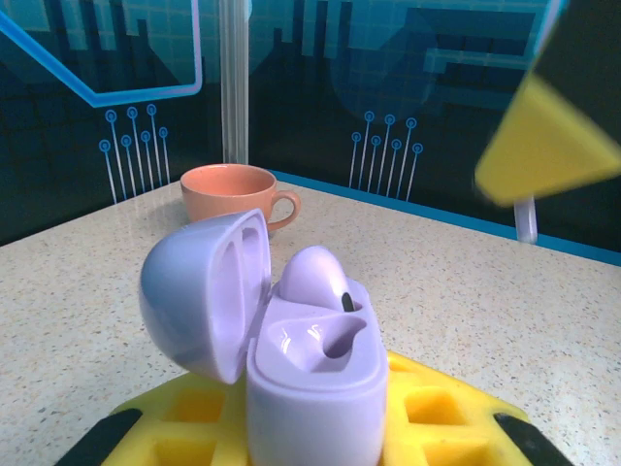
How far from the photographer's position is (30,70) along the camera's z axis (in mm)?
433

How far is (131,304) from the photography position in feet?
1.20

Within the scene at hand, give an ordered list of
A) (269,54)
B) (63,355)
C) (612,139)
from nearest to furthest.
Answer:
1. (612,139)
2. (63,355)
3. (269,54)

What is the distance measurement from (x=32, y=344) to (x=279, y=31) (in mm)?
600

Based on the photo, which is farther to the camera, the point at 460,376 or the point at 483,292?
the point at 483,292

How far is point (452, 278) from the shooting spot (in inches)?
17.73

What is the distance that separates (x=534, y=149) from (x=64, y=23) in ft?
1.80

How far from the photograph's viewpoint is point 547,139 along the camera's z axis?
10.8 cm

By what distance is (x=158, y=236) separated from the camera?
0.49m

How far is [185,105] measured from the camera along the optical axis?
0.66 metres

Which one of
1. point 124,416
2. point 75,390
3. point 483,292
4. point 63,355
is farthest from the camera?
point 483,292

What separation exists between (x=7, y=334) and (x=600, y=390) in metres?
0.50

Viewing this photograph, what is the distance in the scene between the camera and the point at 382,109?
2.098 ft

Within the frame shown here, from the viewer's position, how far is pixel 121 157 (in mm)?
569

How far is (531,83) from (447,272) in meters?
0.38

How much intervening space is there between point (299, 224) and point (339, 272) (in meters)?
0.47

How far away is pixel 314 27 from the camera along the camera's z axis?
25.14 inches

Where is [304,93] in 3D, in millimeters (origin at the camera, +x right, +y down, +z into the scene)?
(-12, -255, 692)

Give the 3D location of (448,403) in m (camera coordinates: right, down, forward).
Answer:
(0.024, 0.030, 0.066)

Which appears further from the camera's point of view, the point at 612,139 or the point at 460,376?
the point at 460,376

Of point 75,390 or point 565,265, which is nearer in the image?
point 75,390

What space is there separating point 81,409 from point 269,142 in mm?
594

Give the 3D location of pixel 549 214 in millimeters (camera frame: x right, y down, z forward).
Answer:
(373, -29, 583)
